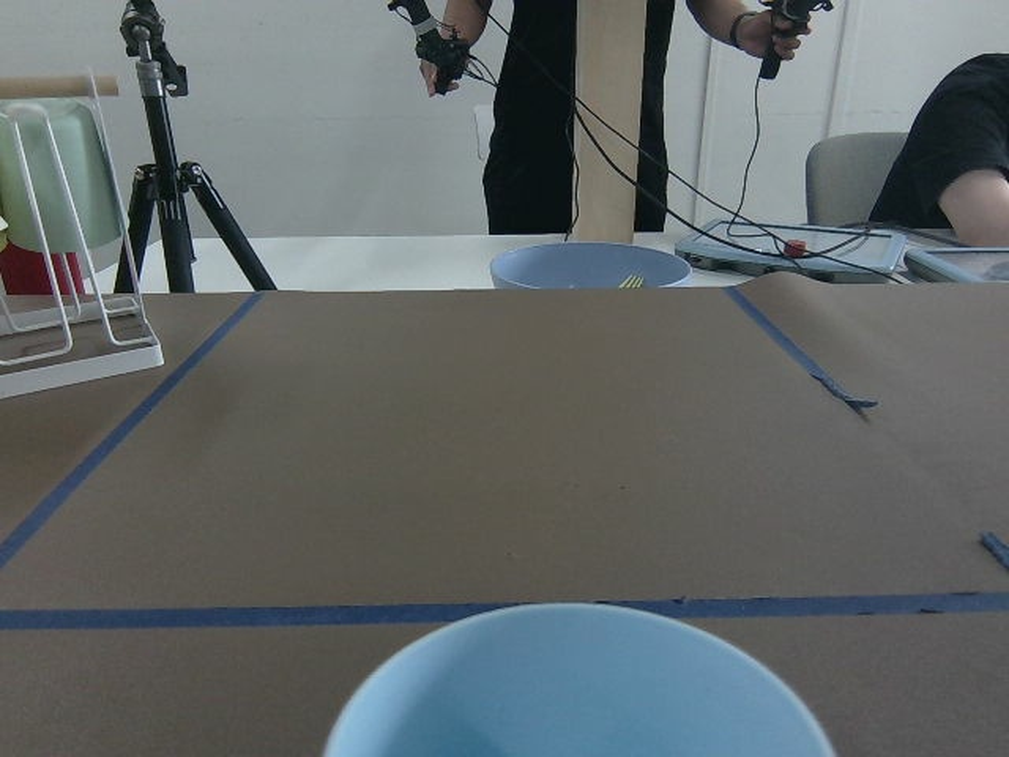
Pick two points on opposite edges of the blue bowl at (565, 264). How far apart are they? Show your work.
Physical span ≈ 19.5 cm
Edge pixels: (491, 264), (688, 264)
Span in the image = 688 − 491 = 197 px
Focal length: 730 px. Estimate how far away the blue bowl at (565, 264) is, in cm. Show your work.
Distance = focal length × physical span / span in the image = 730 × 19.5 / 197 = 72.3 cm
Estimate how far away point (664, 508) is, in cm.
32.3
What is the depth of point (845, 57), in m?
2.282
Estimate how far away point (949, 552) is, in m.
0.293
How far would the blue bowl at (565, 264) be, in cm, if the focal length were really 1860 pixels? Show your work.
Distance = focal length × physical span / span in the image = 1860 × 19.5 / 197 = 184.1 cm
